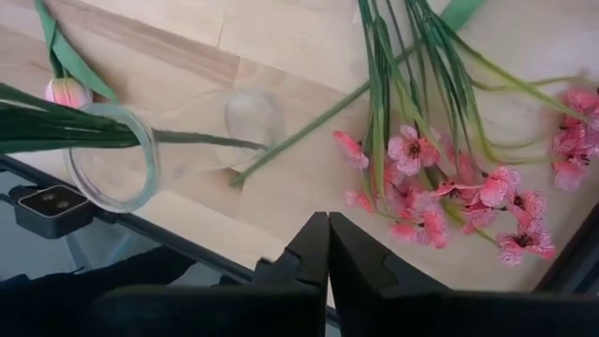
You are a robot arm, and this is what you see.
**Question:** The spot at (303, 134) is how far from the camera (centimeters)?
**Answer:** 24.8cm from the camera.

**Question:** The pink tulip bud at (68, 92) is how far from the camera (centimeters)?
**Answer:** 26.2cm from the camera.

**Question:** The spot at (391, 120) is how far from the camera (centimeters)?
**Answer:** 22.3cm from the camera.

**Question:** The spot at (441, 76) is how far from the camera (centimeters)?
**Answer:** 20.5cm from the camera.

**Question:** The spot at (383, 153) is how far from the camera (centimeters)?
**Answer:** 22.2cm from the camera.

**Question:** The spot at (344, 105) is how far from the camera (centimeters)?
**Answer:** 23.4cm from the camera.

